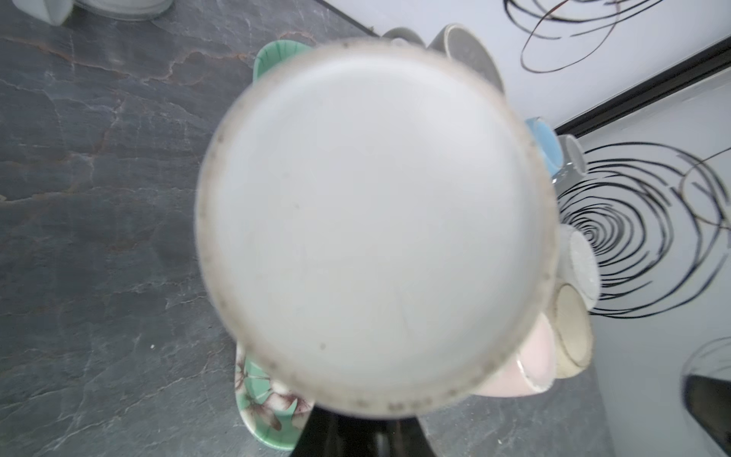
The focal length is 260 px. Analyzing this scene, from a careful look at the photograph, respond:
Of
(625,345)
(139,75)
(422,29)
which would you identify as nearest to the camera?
(139,75)

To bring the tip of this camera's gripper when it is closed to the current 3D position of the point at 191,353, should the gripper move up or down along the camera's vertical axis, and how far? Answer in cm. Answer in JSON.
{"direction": "down", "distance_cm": 2.1}

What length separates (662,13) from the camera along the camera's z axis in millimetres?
356

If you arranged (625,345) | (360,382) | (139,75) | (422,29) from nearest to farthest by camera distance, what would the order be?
(360,382)
(139,75)
(422,29)
(625,345)

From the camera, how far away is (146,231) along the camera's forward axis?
164 mm

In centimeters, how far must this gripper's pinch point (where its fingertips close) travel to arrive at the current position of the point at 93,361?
15.4

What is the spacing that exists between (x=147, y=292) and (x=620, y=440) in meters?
0.710

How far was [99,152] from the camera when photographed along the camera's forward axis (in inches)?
6.34

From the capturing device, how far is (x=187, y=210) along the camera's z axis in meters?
0.179

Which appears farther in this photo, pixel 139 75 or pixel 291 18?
pixel 291 18

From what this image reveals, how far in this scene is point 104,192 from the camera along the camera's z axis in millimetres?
158

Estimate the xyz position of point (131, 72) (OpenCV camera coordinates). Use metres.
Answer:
(-0.164, -0.106, 0.181)

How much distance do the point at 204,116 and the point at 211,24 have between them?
0.086 m

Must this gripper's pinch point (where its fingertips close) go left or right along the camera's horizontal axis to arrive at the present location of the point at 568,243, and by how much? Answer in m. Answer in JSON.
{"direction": "right", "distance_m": 0.224}

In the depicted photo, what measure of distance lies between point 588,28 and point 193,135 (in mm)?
536

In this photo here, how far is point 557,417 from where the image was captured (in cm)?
34.8

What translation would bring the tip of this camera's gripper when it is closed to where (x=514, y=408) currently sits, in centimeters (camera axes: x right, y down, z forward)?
(18.4, 14.7, 21.3)

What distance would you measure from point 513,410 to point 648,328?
334 mm

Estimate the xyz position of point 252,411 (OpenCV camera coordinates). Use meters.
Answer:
(-0.069, 0.104, 0.159)

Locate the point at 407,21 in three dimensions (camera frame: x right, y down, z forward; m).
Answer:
(0.063, -0.278, 0.360)

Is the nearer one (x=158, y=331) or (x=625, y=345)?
(x=158, y=331)

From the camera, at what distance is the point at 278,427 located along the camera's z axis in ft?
0.551

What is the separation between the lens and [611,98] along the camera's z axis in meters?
0.489

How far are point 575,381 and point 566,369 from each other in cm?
25.9

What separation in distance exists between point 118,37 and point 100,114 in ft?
0.197

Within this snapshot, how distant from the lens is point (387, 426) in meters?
0.064

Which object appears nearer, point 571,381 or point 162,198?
point 162,198
